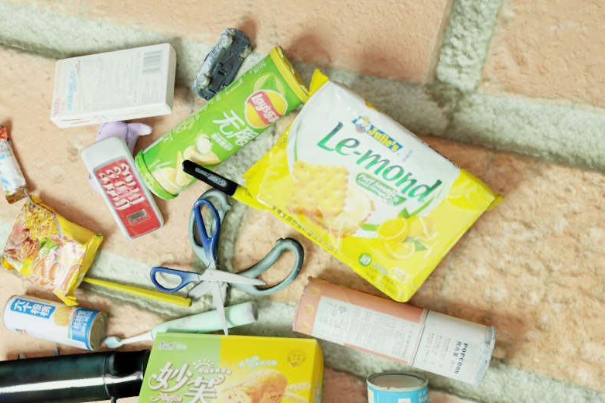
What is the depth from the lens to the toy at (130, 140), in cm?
89.9
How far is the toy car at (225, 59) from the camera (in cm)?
84.1
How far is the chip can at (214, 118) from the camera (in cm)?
83.6
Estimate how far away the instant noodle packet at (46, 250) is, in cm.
93.5
